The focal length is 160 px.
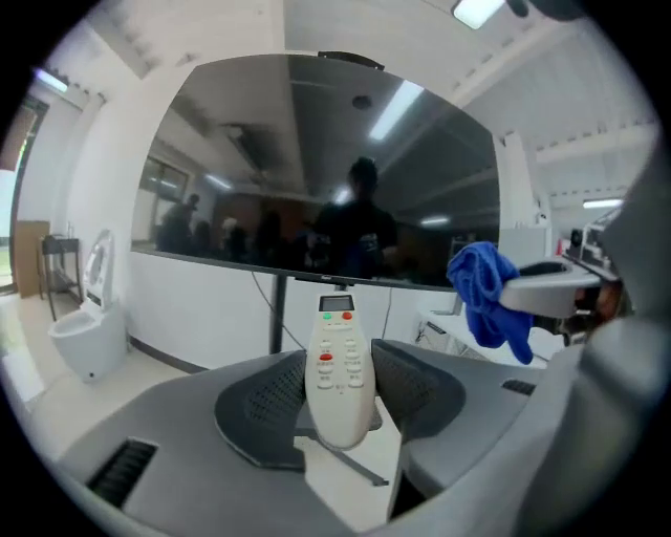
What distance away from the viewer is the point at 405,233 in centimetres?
35.3

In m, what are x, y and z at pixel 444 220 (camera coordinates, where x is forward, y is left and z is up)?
(0.362, -0.286, 0.123)

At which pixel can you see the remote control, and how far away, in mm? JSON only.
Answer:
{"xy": [338, 368], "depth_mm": 82}

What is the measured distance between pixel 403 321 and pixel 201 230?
1081mm

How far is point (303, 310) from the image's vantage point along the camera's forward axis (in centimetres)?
86.3

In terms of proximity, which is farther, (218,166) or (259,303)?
(259,303)

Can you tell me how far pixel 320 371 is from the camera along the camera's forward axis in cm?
8.1

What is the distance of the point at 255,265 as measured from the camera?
1.041 feet

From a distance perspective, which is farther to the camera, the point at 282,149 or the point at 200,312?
the point at 200,312

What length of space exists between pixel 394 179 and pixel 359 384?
1.298 ft

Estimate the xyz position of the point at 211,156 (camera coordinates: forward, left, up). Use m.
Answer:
(0.264, 0.289, 0.256)

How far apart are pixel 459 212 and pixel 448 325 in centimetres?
69.0

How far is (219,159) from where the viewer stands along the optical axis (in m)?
0.270

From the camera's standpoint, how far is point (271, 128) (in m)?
0.276

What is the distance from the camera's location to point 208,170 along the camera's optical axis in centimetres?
26.8

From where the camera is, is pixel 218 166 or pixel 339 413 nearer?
pixel 339 413

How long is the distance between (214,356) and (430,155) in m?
1.459

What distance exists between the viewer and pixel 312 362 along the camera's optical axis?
0.087 m
